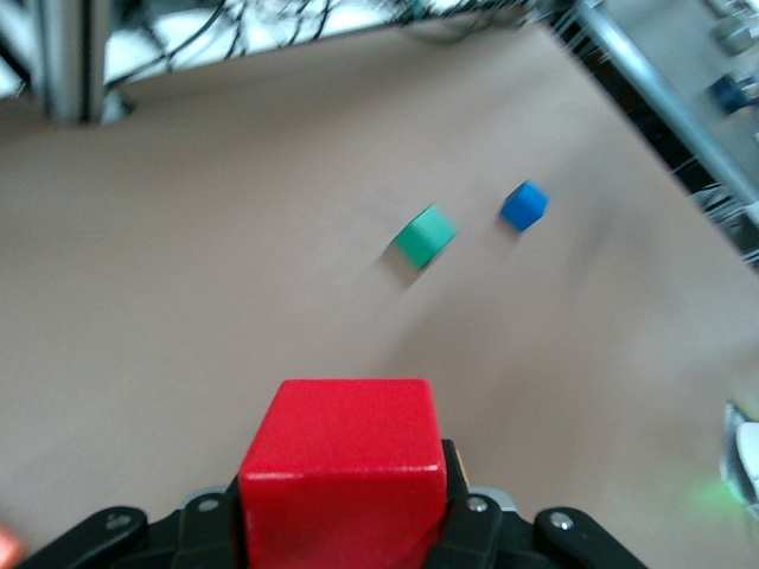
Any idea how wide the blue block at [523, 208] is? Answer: 2.6 inches
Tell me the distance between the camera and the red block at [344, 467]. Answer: 4.4 inches
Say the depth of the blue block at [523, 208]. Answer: 27.6 inches
